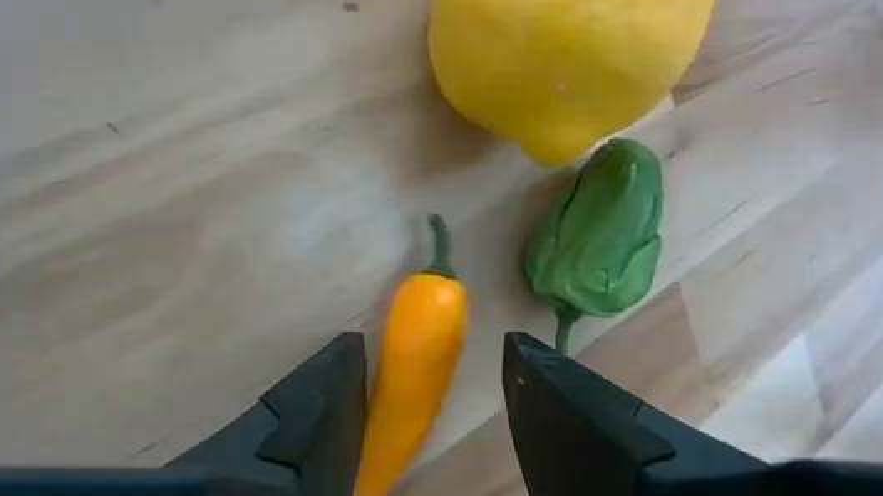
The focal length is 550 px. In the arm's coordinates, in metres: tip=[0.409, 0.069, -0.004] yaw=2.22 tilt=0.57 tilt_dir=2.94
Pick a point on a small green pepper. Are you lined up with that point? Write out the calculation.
Small green pepper: pixel (600, 237)
Going straight down, the gripper lands at: (440, 361)
Offset right in the image ≈ 0.033 m
Offset up in the image ≈ 0.025 m
Image right, in the arm's axes = (cos(yaw), sin(yaw)) = (cos(2.22), sin(2.22)) = (-0.605, 0.797)
Image up, in the arm's axes = (-sin(yaw), cos(yaw)) = (-0.797, -0.605)
Move = offset right × image right + offset up × image up = 0.033 × (-0.605, 0.797) + 0.025 × (-0.797, -0.605) = (-0.040, 0.011) m
New position = tip + move = (0.409, 0.069) + (-0.040, 0.011) = (0.369, 0.080) m
Distance to move = √((-0.040)² + 0.011²) = 0.041 m
Lined up (within 0.02 m)? 0.041 ≥ 0.02, so no
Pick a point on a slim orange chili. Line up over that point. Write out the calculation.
Slim orange chili: pixel (407, 381)
Going straight down, the gripper lands at: (440, 361)
Offset right in the image ≈ -0.009 m
Offset up in the image ≈ -0.002 m
Image right, in the arm's axes = (cos(yaw), sin(yaw)) = (cos(2.22), sin(2.22)) = (-0.605, 0.797)
Image up, in the arm's axes = (-sin(yaw), cos(yaw)) = (-0.797, -0.605)
Move = offset right × image right + offset up × image up = -0.009 × (-0.605, 0.797) + (-0.002) × (-0.797, -0.605) = (0.007, -0.006) m
New position = tip + move = (0.409, 0.069) + (0.007, -0.006) = (0.416, 0.063) m
Distance to move = √(0.007² + (-0.006)²) = 0.009 m
Already lined up (within 0.02 m)? 0.009 < 0.02, so yes
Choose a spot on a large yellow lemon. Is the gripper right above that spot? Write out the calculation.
Large yellow lemon: pixel (572, 36)
Going straight down, the gripper lands at: (440, 361)
Offset right in the image ≈ 0.003 m
Offset up in the image ≈ 0.053 m
Image right, in the arm's axes = (cos(yaw), sin(yaw)) = (cos(2.22), sin(2.22)) = (-0.605, 0.797)
Image up, in the arm's axes = (-sin(yaw), cos(yaw)) = (-0.797, -0.605)
Move = offset right × image right + offset up × image up = 0.003 × (-0.605, 0.797) + 0.053 × (-0.797, -0.605) = (-0.044, -0.030) m
New position = tip + move = (0.409, 0.069) + (-0.044, -0.030) = (0.365, 0.039) m
Distance to move = √((-0.044)² + (-0.030)²) = 0.053 m
Lined up (within 0.02 m)? 0.053 ≥ 0.02, so no
